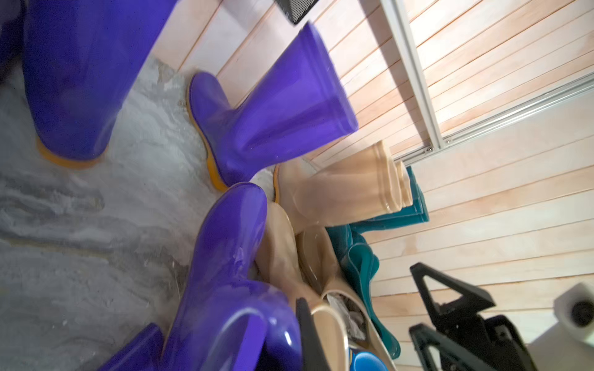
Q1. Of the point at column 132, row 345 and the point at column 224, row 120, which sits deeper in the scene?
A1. The point at column 224, row 120.

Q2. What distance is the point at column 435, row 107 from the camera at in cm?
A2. 63.0 centimetres.

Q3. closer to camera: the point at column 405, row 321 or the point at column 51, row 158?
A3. The point at column 51, row 158.

